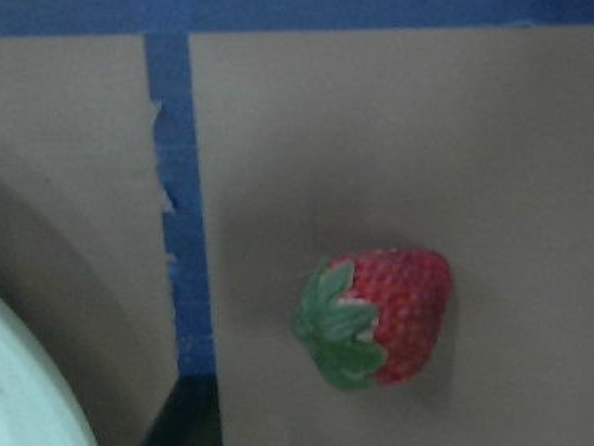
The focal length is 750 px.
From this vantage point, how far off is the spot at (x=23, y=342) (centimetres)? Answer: 17.4 centimetres.
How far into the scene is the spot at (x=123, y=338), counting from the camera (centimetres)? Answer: 19.3 centimetres.
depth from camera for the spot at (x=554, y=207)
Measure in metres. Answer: 0.176 metres.
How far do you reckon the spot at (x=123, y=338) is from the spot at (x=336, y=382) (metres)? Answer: 0.059 metres.
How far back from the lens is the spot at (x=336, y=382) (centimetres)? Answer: 16.6 centimetres.
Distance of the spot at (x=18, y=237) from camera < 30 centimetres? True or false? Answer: True.
